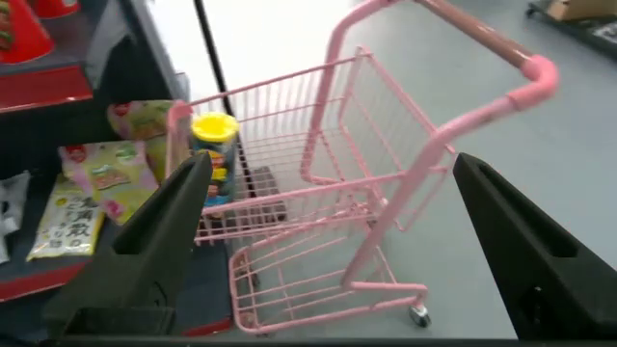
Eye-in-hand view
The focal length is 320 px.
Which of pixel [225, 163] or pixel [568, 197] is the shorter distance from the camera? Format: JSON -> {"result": "pixel [225, 163]"}
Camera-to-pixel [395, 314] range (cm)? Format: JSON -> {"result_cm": 108.1}
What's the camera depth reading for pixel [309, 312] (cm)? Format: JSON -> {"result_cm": 106.0}
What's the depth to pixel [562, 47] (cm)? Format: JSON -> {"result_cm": 222.7}
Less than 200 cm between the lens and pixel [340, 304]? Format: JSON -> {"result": true}
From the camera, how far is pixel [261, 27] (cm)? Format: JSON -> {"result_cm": 260.1}
